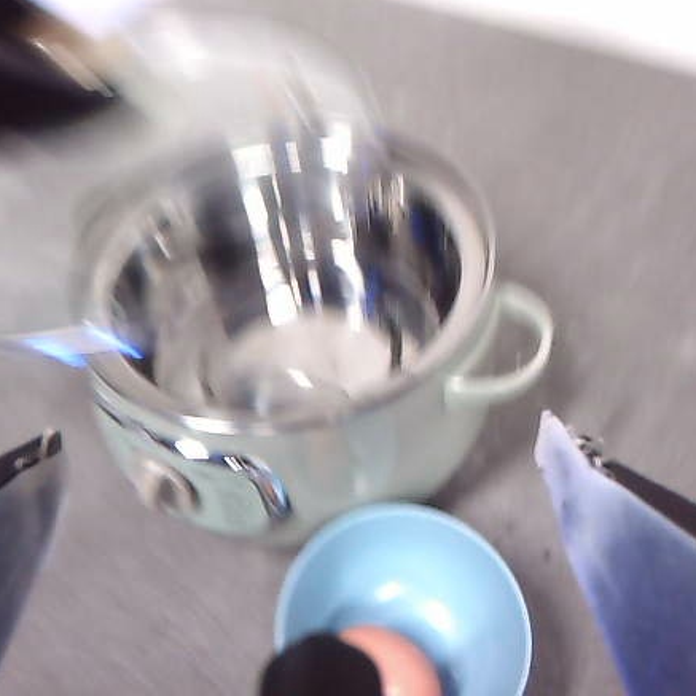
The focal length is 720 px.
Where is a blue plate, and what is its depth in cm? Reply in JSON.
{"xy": [405, 569], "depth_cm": 39.0}
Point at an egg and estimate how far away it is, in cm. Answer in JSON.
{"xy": [405, 668], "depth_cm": 30.7}
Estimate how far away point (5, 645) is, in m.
0.09
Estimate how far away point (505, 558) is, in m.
0.41
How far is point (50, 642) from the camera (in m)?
0.40
